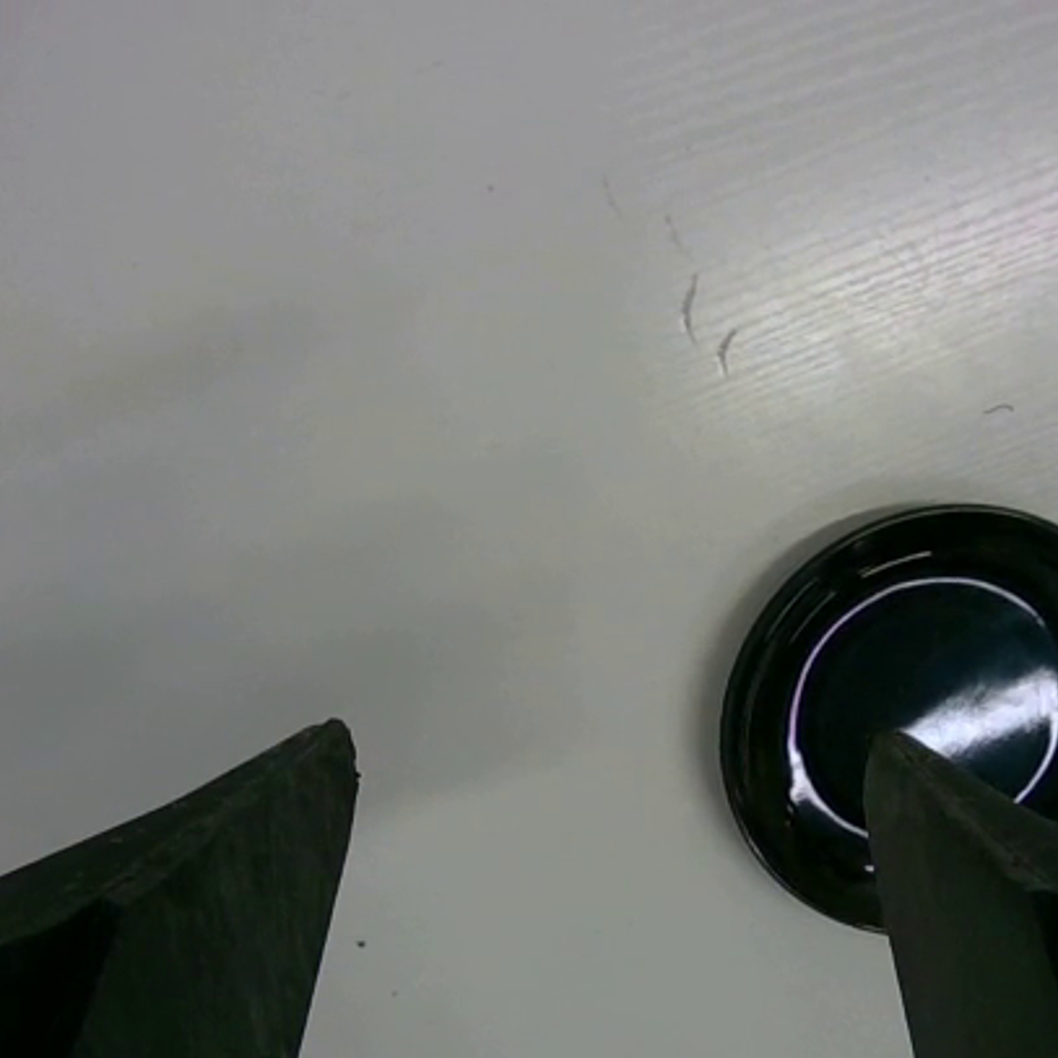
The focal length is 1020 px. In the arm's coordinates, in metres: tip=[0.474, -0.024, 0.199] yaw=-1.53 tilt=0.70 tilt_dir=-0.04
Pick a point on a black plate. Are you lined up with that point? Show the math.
Black plate: pixel (970, 630)
Where the gripper would land if lowered vertically: (595, 583)
Error right in the picture ≈ 0.122 m
Error up in the picture ≈ -0.017 m
Picture right, in the arm's axes = (cos(yaw), sin(yaw)) = (cos(-1.53), sin(-1.53)) = (0.041, -0.999)
Picture up, in the arm's axes = (-sin(yaw), cos(yaw)) = (0.999, 0.041)
Move = error right · picture right + error up · picture up = 0.122 · (0.041, -0.999) + (-0.017) · (0.999, 0.041) = (-0.012, -0.123) m
Goal = tip + move = (0.474, -0.024) + (-0.012, -0.123) = (0.462, -0.147) m
Distance to move = √((-0.012)² + (-0.123)²) = 0.124 m
Lined up (within 0.02 m)? 0.124 ≥ 0.02, so no
